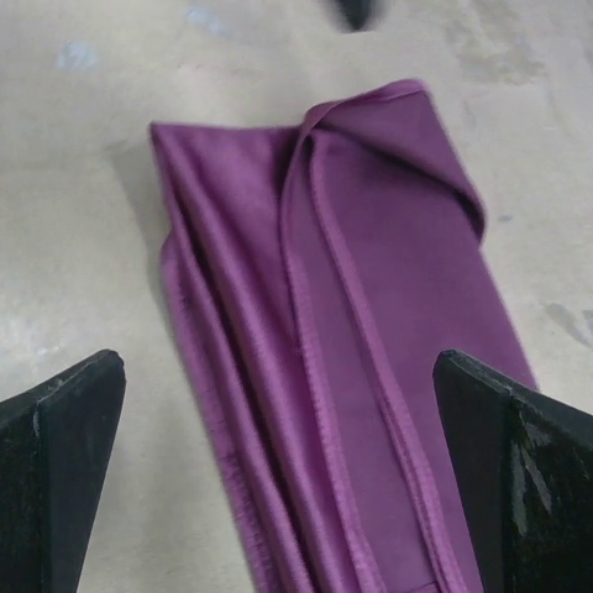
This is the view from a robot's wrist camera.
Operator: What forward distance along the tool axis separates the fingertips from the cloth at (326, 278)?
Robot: Estimated 7.6 cm.
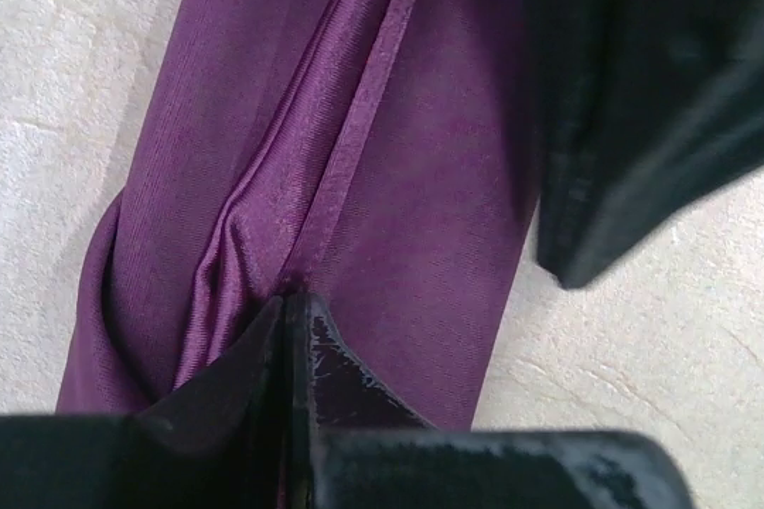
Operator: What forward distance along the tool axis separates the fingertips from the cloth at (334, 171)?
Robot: Estimated 2.2 cm.
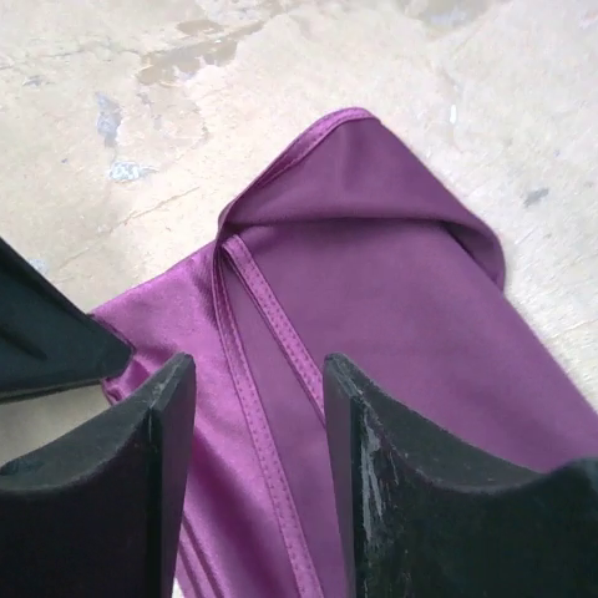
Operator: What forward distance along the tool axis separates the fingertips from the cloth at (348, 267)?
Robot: Estimated 6.3 cm.
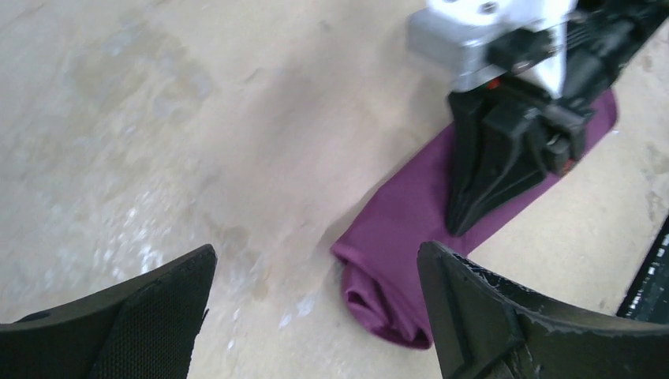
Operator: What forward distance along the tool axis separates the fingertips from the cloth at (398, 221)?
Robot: Estimated 7.3 cm.
